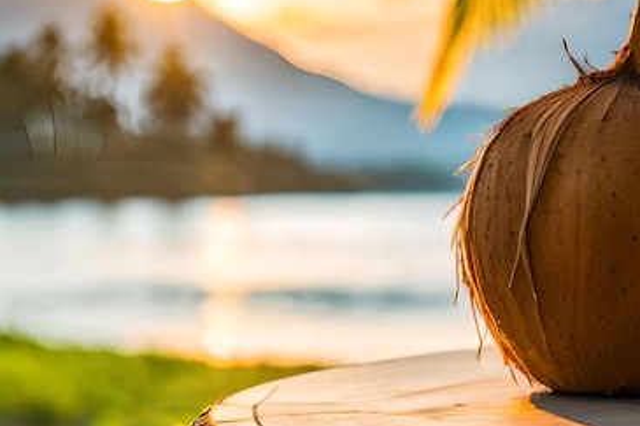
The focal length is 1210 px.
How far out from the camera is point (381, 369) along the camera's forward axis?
1.14m

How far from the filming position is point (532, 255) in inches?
36.4

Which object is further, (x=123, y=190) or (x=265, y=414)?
(x=123, y=190)

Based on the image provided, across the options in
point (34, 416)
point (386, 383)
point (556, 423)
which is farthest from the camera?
point (34, 416)

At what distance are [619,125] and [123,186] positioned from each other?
19274mm

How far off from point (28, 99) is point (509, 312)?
1566cm

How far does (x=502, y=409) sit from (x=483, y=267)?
0.11 meters

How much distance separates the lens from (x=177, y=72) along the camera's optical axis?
22.0 m

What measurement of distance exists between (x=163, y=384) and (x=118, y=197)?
1535cm

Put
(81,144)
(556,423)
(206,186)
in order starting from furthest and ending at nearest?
(206,186) > (81,144) > (556,423)

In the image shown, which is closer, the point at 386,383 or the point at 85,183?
the point at 386,383

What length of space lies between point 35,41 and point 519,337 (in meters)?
12.7

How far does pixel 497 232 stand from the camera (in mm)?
940

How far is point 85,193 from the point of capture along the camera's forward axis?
61.7ft

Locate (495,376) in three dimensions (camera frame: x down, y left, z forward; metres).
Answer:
(0.15, -0.16, 1.11)

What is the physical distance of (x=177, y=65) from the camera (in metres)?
22.1

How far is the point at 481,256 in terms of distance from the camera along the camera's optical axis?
0.96 m

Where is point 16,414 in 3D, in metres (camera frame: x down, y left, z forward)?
(0.57, 0.86, 3.40)

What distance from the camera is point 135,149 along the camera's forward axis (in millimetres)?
21054

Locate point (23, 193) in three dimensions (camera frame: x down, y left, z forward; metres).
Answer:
(-0.32, 4.87, 19.73)

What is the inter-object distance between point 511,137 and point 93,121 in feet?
58.4

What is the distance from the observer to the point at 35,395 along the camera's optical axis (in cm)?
357
